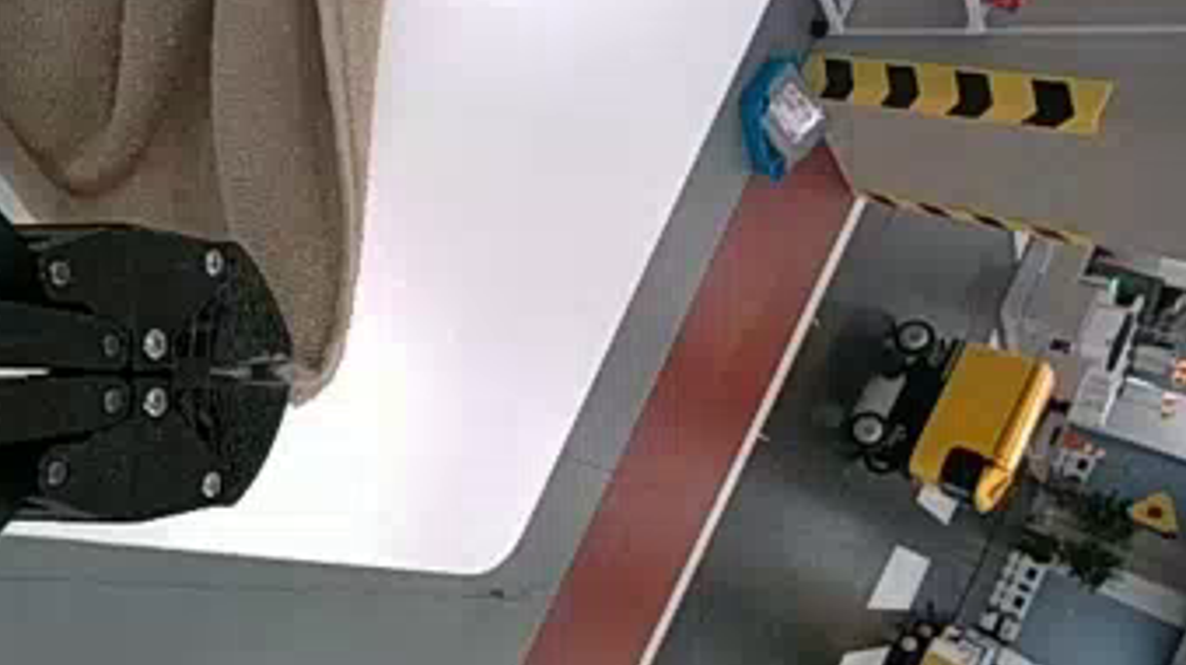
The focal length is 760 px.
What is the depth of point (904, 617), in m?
7.70
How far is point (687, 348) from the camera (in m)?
2.39
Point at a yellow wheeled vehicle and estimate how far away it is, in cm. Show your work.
Location: (949, 411)
Opposite edges: (923, 481), (975, 343)
Size in the image = √((975 - 923)² + (481 - 343)²) = 147 px
Actual size ≈ 72.4 cm
Depth = focal length × actual size / size in the image = 760 × 72.4 / 147 = 374.3 cm
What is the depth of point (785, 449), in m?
3.38
